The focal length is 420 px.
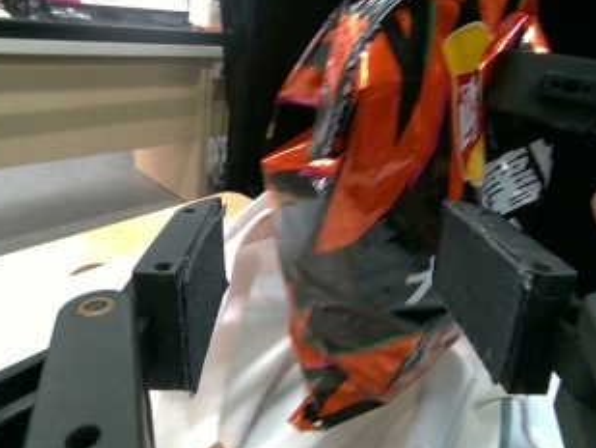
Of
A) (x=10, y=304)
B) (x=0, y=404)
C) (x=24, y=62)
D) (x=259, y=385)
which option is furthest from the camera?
(x=24, y=62)

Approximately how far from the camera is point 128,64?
4.895ft

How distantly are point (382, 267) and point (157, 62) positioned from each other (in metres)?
1.639

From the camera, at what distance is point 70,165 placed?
2.223 metres

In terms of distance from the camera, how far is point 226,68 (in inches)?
56.95

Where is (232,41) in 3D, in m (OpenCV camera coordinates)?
(-0.216, -0.597, 1.364)

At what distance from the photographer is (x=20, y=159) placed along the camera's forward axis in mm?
1341

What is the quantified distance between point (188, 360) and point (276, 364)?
21.6 cm

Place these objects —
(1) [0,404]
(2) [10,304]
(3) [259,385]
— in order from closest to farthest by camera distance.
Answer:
(1) [0,404] → (3) [259,385] → (2) [10,304]

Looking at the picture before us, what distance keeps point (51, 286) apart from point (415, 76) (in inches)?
13.19

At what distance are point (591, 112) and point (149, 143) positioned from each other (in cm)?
172.5

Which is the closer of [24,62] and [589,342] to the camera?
[589,342]

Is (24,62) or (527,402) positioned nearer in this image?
(527,402)

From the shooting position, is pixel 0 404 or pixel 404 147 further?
pixel 404 147

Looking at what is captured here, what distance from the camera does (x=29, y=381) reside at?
2.52 inches

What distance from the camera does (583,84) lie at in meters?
0.155

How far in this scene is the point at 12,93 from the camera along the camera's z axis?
1249 millimetres

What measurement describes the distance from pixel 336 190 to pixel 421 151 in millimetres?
36

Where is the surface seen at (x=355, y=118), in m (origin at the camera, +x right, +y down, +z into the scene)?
(0.020, -0.037, 0.149)

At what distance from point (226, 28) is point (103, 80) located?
18.71 inches

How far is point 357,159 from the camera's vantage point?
15.3cm

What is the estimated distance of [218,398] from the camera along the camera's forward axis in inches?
9.88

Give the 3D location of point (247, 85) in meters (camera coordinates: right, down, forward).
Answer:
(-0.170, -0.465, 1.409)
